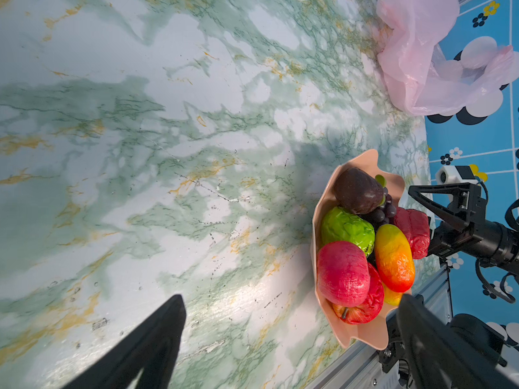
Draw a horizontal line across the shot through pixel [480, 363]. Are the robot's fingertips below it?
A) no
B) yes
A
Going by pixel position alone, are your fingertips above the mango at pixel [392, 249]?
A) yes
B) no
B
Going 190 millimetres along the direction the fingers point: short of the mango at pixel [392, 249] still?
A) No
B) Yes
A
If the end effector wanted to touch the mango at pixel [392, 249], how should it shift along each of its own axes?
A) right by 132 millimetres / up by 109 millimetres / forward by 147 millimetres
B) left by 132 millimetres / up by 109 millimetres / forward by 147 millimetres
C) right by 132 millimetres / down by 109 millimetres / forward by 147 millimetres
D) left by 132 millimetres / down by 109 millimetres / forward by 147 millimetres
C
